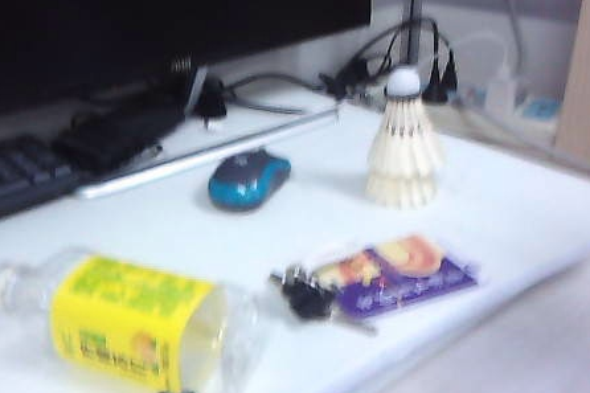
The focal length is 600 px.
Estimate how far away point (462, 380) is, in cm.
40.7
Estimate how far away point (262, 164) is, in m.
0.523
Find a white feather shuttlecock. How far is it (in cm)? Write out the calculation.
Position in the image: (405, 155)
Endpoints: (394, 206), (420, 96)
Span in the image = √((420 - 394)² + (206 - 96)²) = 113 px
Physical span ≈ 9.4 cm
Depth = focal length × physical span / span in the image = 600 × 9.4 / 113 = 49.9 cm
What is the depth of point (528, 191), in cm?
52.3
